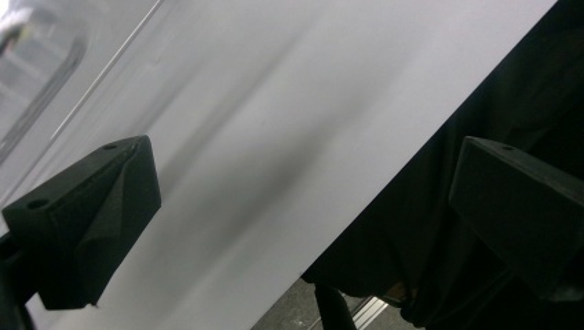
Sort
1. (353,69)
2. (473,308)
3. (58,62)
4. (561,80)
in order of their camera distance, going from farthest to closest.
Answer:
(473,308)
(561,80)
(353,69)
(58,62)

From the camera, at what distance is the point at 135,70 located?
0.107 meters

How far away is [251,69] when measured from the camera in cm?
11.7

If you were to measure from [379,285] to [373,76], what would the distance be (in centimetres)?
18.3

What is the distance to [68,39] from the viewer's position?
10.0 centimetres

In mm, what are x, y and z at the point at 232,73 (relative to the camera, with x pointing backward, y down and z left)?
(-116, -36, 23)

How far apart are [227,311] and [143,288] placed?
42mm

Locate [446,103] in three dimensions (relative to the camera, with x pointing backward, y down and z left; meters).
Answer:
(-0.142, -0.030, -0.074)

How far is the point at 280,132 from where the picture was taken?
12.8cm

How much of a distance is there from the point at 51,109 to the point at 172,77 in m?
0.043

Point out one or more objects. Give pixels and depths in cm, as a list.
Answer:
- bare white sheet [276, 138]: 12.8 cm

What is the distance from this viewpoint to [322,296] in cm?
42.4

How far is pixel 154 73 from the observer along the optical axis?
4.30 inches

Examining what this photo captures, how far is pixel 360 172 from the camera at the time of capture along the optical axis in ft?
0.469

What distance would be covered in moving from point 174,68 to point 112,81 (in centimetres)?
2.2

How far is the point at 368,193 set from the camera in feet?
0.485

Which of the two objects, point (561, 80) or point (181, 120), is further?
point (561, 80)

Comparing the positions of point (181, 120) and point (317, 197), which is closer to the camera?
point (181, 120)
